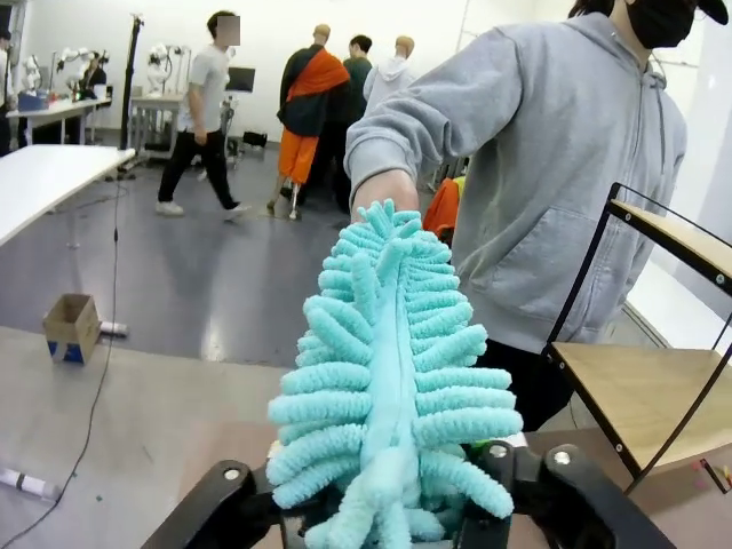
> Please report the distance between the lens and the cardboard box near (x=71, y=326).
roughly 1.47 m
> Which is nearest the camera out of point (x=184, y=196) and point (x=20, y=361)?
point (x=20, y=361)
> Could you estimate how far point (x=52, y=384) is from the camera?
roughly 1.43 m
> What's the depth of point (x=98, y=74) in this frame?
roughly 4.00 m
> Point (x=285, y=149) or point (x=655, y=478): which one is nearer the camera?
point (x=655, y=478)
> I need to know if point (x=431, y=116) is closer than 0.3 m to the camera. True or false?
false
